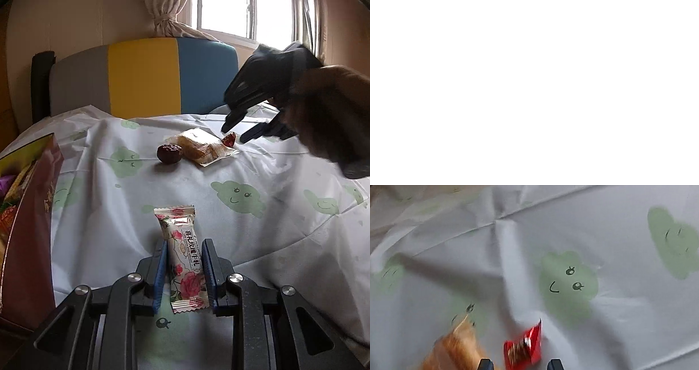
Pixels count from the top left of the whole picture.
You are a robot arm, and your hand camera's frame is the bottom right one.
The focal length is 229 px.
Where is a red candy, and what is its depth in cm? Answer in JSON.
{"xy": [524, 348], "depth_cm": 13.3}
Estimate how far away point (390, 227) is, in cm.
29.8
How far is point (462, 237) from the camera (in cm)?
20.3
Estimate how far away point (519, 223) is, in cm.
18.2
